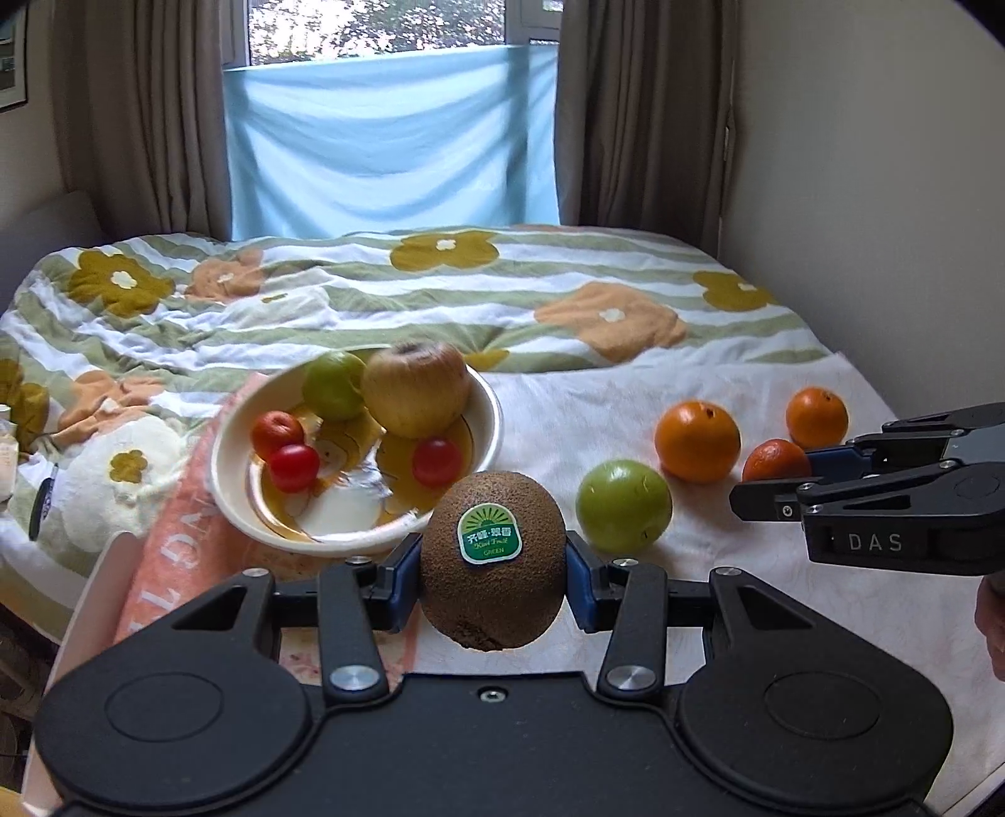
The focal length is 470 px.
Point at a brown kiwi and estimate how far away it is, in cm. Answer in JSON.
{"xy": [497, 605], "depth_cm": 11.7}
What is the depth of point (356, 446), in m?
0.32
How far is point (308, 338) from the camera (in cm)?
81.0
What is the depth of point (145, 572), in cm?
22.2
